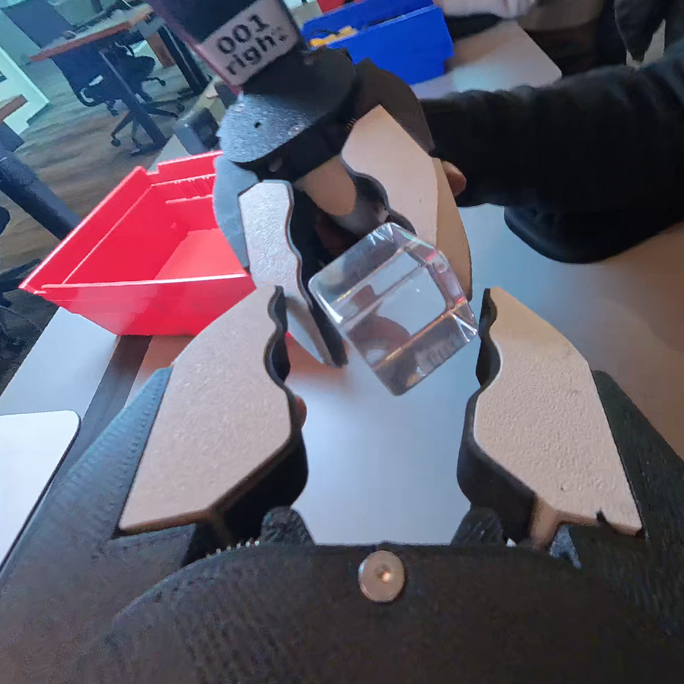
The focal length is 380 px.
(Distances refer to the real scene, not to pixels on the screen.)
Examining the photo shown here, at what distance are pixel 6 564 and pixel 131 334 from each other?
229mm

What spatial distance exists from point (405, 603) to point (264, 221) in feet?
0.48

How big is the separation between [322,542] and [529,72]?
673mm

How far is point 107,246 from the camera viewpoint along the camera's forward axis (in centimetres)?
48.5

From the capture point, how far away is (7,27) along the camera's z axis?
460.0cm

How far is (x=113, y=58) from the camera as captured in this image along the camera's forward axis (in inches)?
114.93

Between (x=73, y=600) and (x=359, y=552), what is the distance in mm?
38

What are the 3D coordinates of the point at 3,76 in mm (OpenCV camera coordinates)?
(-3932, -3160, 4771)

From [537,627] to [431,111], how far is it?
267 mm

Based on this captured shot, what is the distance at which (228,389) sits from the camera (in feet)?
0.29

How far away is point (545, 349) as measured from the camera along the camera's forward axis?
9.1 cm

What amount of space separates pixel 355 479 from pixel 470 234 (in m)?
0.27

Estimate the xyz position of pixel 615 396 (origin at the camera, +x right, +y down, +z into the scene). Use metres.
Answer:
(0.059, 0.012, 0.077)

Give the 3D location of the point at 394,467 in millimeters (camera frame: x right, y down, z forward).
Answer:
(41, 89, 281)

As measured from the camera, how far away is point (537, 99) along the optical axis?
0.788 feet

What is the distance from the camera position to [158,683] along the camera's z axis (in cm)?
4.6

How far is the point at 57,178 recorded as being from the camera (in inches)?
133.48

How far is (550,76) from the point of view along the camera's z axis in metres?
0.50
